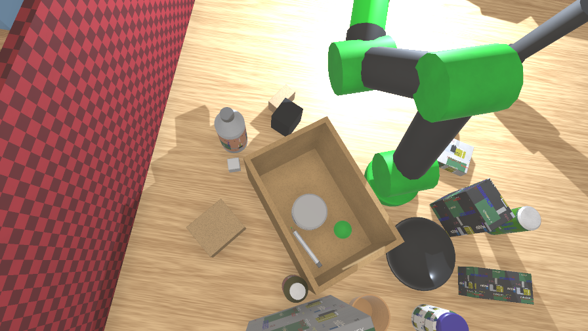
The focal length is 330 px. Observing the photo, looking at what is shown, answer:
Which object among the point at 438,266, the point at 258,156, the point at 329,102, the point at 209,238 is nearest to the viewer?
the point at 258,156

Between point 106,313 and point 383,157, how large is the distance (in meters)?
0.691

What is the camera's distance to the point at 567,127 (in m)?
0.942

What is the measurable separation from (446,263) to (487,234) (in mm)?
150

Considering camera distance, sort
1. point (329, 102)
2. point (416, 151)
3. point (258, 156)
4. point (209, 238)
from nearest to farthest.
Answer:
point (416, 151) → point (258, 156) → point (209, 238) → point (329, 102)

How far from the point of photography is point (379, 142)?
888mm

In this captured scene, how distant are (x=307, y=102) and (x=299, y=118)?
0.079 m

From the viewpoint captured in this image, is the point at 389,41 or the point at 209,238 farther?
the point at 209,238

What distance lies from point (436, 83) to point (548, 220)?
643 mm

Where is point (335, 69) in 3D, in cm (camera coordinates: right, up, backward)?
(8.3, 19.3, -67.0)

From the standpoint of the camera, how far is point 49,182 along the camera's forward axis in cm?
47.9

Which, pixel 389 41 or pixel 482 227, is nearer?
pixel 389 41

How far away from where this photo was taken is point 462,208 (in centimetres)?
72.8

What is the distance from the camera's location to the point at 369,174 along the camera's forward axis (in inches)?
32.42

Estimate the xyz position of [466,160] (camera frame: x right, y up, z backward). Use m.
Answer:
(0.447, 0.013, -0.858)

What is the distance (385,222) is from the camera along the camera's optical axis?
2.172ft

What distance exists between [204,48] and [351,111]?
446 millimetres

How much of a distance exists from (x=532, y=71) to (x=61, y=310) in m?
1.291

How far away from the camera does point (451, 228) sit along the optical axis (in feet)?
2.635

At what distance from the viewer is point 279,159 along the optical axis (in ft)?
2.571

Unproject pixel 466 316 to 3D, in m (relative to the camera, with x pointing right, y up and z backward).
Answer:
(0.405, -0.354, -0.780)

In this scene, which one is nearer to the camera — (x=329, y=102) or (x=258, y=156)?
(x=258, y=156)

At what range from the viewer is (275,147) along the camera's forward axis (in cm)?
68.5
